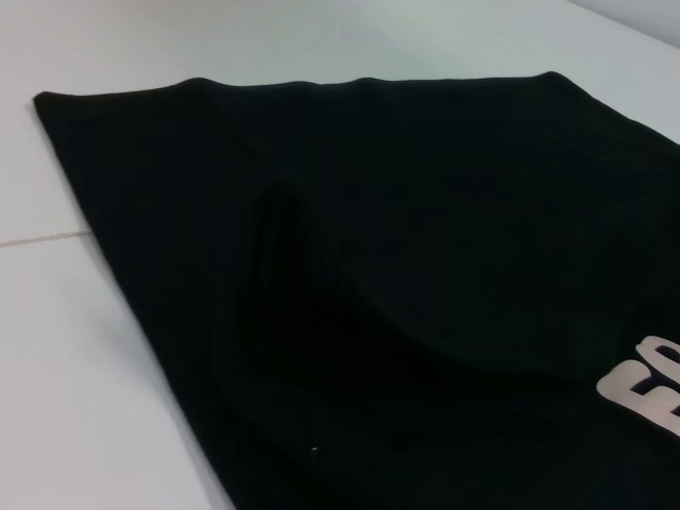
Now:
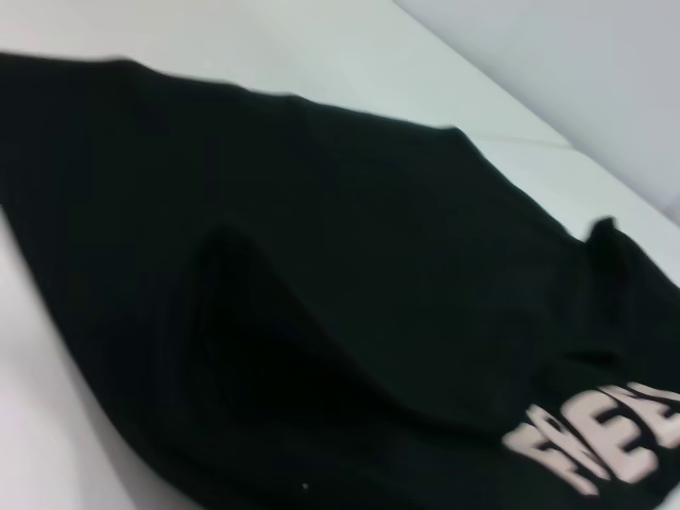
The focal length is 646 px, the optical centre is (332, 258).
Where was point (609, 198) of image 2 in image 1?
out of view
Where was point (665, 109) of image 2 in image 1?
out of view
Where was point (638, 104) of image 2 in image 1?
out of view
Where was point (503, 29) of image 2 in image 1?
out of view
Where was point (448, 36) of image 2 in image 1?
[654, 26]
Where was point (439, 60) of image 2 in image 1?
[652, 58]
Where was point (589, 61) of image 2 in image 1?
out of view
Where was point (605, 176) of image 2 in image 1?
out of view
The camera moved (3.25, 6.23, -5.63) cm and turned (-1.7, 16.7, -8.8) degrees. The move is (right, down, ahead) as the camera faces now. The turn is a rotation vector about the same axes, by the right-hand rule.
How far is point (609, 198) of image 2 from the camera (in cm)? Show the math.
Match in image 1: out of view, so can't triangulate
Depth by eye ≈ 85.4 cm
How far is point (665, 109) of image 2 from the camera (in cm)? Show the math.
Match in image 1: out of view, so can't triangulate
Depth by eye ≈ 93.1 cm
